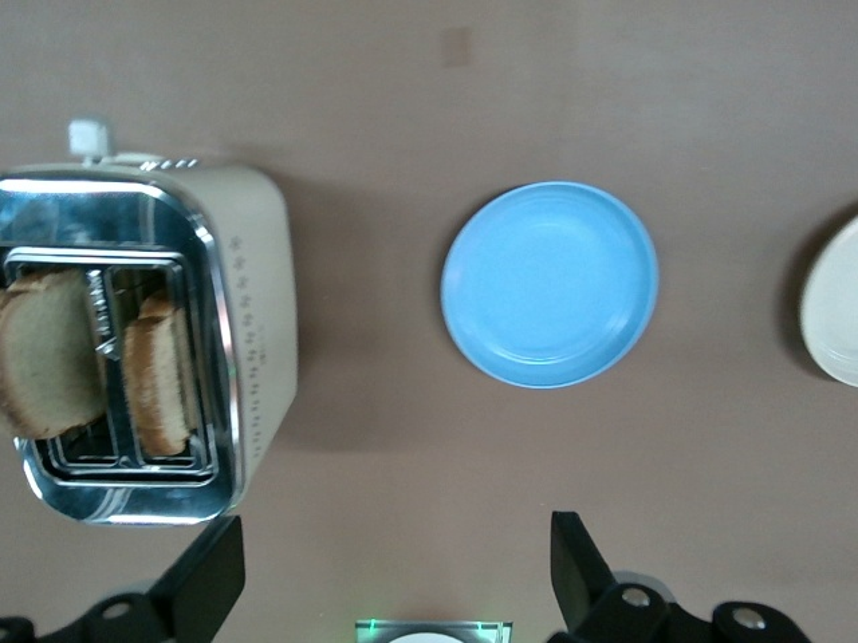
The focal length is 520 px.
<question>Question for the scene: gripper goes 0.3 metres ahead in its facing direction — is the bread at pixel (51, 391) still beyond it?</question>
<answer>no</answer>
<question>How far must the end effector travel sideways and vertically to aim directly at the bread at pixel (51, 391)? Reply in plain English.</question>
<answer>Shift it 0.23 metres left and 0.01 metres up.</answer>
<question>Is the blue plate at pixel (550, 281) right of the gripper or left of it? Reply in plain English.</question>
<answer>Looks like right.</answer>
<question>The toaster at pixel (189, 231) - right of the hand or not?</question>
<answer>no</answer>
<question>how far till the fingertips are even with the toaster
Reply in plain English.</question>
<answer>Roughly 0.15 metres.</answer>
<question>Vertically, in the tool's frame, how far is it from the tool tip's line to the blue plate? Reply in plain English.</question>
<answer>0.08 metres up relative to the gripper axis.</answer>
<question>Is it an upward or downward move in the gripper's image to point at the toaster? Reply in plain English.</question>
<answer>Head up to aim at the toaster.</answer>
